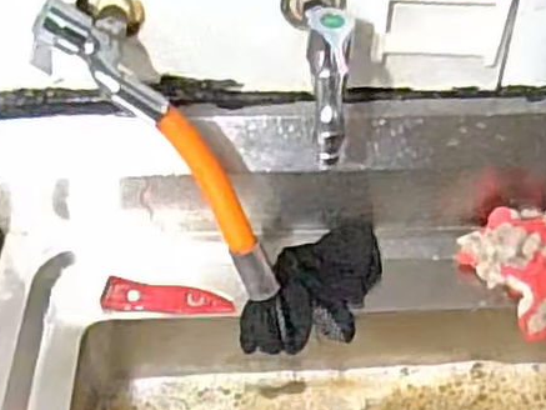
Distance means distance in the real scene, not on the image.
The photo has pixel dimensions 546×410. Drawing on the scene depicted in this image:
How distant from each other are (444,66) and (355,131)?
0.286 ft

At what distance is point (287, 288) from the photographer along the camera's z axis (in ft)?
2.201

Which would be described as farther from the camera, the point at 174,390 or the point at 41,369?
the point at 174,390

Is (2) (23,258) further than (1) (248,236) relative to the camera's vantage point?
Yes

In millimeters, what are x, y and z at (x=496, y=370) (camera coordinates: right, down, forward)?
(201, 149, 750)

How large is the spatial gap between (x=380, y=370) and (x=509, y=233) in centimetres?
18.0

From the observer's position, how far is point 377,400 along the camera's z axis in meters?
0.732

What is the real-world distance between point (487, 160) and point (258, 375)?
276 millimetres

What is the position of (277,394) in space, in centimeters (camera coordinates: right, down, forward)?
(0.5, 16.5, 73.8)

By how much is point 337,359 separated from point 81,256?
0.793 ft

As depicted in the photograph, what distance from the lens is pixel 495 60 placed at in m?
0.647

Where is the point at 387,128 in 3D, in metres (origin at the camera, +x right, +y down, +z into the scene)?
(0.092, -0.061, 0.673)

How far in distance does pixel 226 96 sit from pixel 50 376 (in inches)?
9.91

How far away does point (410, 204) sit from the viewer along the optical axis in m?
0.729

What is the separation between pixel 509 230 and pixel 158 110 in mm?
289

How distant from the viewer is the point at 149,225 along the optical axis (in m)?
0.741

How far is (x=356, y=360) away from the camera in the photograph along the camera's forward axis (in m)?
0.761

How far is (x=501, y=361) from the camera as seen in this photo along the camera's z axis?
0.771 meters

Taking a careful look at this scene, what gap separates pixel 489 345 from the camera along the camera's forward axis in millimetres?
775

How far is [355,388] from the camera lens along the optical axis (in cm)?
74.2
